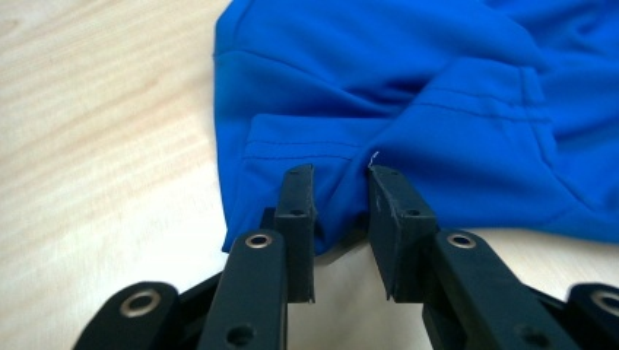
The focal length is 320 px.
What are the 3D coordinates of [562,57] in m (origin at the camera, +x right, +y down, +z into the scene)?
(0.113, -0.053, 0.141)

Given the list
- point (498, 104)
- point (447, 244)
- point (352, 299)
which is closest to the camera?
point (447, 244)

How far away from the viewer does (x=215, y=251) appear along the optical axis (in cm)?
11.0

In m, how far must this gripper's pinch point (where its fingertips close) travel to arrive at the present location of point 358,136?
0.024

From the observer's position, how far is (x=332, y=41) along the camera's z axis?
0.504ft

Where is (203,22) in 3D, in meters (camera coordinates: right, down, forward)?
(-0.058, -0.084, 0.173)

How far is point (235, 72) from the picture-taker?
144 millimetres

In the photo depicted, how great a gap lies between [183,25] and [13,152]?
0.099m

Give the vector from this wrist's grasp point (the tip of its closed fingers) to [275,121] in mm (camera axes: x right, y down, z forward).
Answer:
(-23, -29, 11)

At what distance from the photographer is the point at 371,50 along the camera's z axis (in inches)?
5.98

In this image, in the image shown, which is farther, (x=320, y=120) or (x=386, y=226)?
(x=320, y=120)

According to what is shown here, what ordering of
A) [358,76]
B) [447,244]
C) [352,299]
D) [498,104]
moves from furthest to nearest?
[358,76] > [498,104] > [352,299] > [447,244]

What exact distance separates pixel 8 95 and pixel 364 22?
0.176m

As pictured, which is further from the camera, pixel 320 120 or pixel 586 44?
pixel 586 44

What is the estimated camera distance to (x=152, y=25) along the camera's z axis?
17.3 cm

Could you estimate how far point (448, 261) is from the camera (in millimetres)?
63

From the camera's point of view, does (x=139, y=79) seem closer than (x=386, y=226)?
No

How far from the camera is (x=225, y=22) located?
165mm

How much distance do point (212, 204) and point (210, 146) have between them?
0.026 metres

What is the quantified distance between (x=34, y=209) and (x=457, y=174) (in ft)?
0.504

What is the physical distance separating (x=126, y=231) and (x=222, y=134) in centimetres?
5.0

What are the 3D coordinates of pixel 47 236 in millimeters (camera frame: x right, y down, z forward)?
(-95, 22, 114)

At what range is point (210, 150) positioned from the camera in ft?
0.419

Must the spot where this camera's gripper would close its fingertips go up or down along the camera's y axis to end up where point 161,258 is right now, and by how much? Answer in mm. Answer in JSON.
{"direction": "down", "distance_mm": 21}

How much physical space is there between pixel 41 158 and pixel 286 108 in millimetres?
104

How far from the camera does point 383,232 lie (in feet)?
0.270

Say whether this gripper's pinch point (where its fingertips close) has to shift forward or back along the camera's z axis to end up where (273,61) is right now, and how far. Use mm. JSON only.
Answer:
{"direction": "forward", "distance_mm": 31}
